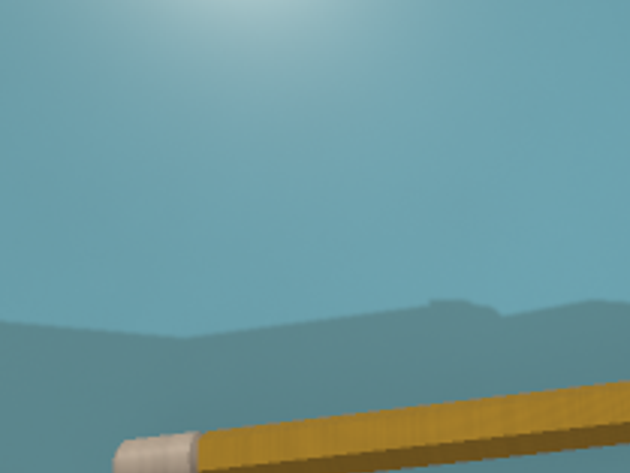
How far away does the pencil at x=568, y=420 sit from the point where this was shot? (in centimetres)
Estimated at 17.3 centimeters.
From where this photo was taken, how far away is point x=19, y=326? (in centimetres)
21.4 centimeters or so.
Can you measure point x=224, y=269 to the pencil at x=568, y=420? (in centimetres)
Around 6.1 centimeters, point to point.
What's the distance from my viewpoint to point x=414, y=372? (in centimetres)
19.0 centimeters from the camera.
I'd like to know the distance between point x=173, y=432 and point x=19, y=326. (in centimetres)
It's about 3.3 centimeters.
